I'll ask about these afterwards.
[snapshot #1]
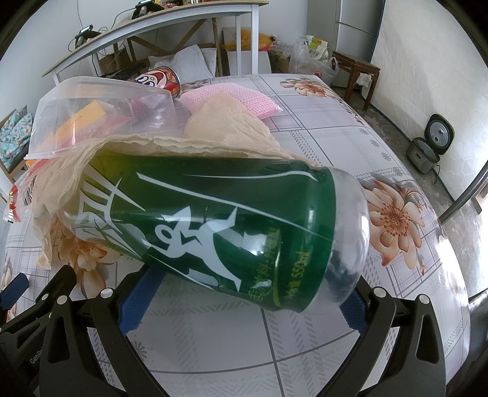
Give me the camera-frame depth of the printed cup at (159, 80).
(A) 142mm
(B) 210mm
(B)
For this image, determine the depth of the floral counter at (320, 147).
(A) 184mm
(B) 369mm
(A)
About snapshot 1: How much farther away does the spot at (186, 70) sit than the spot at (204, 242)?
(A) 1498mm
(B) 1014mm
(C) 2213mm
(B)
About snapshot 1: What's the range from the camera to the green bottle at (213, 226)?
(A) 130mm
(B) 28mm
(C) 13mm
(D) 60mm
(D)
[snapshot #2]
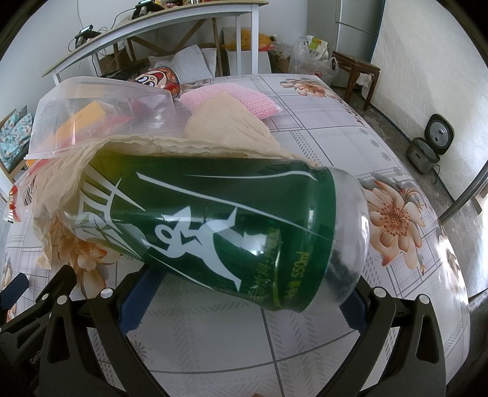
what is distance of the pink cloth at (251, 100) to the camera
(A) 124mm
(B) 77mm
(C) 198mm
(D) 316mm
(C)
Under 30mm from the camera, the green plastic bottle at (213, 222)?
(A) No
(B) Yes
(A)
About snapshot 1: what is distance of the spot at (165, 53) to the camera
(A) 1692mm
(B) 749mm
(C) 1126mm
(C)
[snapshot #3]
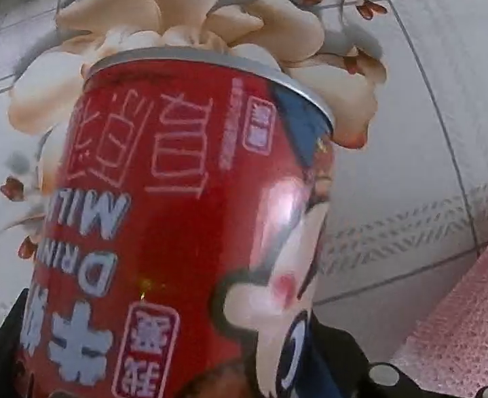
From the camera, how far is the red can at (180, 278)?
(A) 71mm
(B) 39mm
(A)
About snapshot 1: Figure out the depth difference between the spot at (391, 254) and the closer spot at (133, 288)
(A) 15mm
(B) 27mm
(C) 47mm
(C)
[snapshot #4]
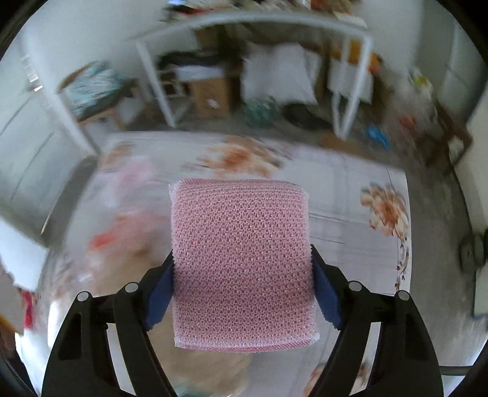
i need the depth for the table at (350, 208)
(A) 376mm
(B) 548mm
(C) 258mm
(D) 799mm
(C)
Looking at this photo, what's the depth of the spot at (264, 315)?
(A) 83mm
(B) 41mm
(A)
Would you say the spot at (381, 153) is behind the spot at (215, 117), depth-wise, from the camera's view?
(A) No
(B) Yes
(A)
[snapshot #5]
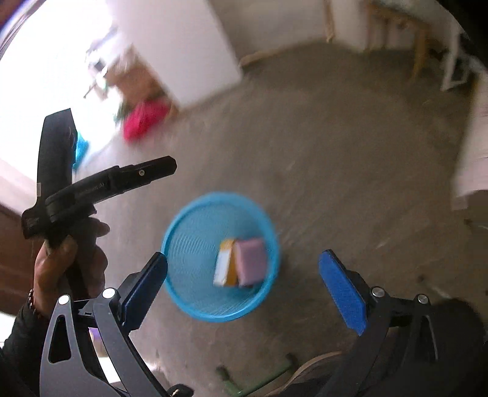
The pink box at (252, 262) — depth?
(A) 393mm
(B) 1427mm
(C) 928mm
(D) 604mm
(A)
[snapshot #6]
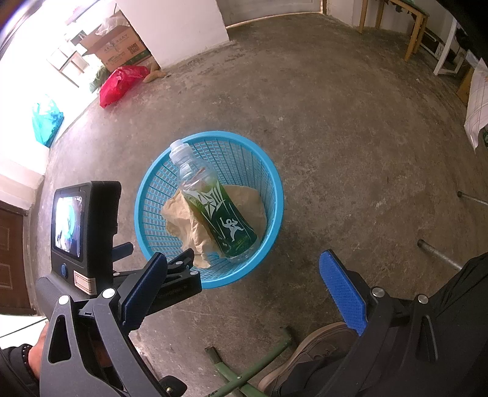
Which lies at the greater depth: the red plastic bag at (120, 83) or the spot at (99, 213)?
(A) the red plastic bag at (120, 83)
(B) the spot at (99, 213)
(A)
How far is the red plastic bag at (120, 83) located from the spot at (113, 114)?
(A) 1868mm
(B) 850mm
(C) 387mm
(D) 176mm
(D)
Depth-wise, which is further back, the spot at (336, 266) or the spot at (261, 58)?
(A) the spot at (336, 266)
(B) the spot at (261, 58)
(B)
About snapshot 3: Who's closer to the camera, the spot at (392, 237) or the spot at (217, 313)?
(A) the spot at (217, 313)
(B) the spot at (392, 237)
(A)
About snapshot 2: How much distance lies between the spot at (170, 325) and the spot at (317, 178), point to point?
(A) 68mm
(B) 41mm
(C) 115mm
(C)
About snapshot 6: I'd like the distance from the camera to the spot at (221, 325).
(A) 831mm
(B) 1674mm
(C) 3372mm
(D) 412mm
(D)
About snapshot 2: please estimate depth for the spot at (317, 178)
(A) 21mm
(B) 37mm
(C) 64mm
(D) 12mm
(C)
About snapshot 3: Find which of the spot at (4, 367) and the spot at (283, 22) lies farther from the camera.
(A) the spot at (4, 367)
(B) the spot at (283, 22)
(B)
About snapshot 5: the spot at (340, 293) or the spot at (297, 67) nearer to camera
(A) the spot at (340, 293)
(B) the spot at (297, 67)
(A)
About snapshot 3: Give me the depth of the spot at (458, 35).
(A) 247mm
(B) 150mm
(B)
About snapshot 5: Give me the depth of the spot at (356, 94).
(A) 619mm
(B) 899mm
(A)
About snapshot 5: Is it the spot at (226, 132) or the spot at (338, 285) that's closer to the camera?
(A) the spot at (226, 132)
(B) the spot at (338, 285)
(B)
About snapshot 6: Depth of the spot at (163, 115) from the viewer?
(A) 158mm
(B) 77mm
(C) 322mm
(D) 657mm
(D)
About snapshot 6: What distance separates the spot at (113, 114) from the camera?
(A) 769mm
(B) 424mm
(A)
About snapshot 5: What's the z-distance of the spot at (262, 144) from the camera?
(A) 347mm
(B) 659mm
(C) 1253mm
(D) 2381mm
(B)
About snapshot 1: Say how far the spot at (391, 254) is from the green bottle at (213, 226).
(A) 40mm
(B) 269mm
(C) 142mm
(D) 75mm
(C)
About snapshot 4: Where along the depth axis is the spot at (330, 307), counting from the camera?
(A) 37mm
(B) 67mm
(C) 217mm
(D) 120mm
(B)
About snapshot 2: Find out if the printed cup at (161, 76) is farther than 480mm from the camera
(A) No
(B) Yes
(A)
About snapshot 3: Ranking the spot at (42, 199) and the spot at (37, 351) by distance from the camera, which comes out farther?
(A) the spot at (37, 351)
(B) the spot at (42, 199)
(B)
